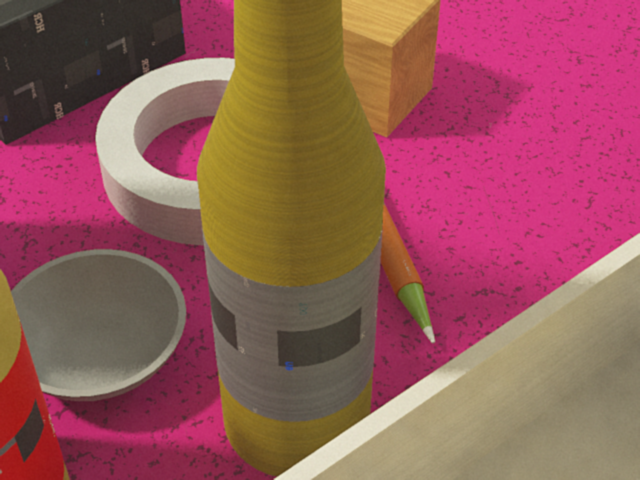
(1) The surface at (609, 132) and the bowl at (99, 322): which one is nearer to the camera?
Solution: The bowl at (99, 322) sits closer.
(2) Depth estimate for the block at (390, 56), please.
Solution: It's 52.4 cm away.
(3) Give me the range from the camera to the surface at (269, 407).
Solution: Depth: 39.2 cm.
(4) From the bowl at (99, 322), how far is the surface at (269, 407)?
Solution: They're about 11.5 cm apart.
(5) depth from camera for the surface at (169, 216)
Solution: Roughly 50.0 cm.
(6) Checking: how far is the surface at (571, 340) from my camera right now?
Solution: Around 41.4 cm.
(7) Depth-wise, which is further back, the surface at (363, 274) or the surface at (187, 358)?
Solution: The surface at (187, 358) is farther.
